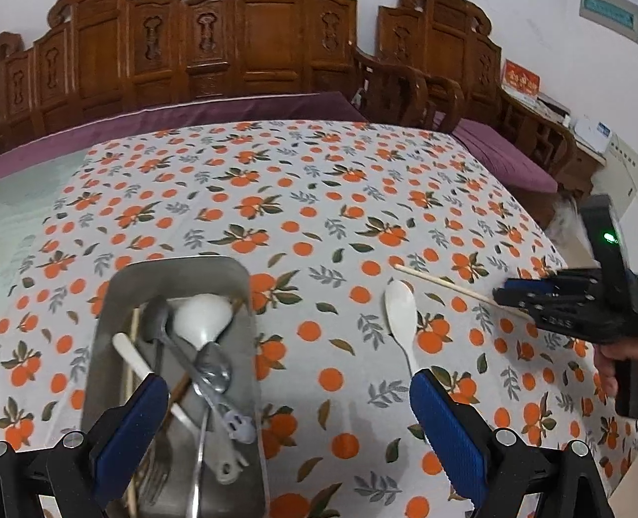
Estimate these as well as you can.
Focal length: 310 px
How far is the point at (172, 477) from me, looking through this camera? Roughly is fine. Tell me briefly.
I'd estimate 16 cm.
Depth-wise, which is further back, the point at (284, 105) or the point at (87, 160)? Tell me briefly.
Probably the point at (284, 105).
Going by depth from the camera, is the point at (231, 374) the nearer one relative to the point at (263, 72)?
yes
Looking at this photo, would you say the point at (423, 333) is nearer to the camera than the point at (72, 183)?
yes
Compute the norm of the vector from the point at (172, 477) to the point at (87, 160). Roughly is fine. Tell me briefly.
That's roughly 59 cm.
